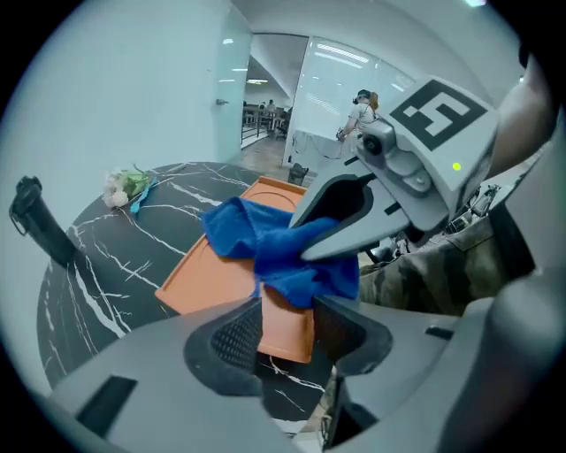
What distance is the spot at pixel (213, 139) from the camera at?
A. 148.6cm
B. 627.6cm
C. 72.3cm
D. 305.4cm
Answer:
A.
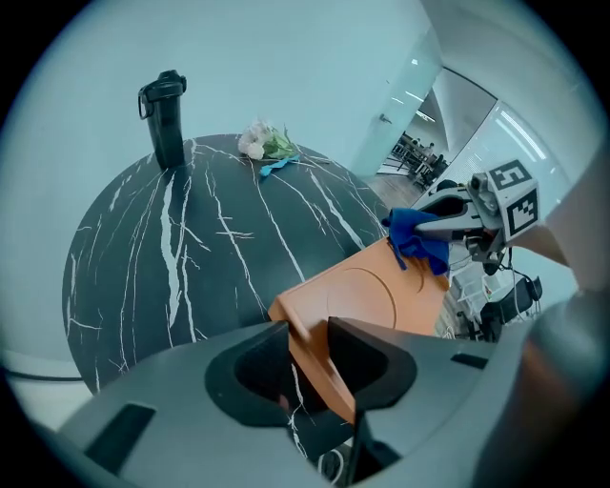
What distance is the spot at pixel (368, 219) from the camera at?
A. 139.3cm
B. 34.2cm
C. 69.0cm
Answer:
B.
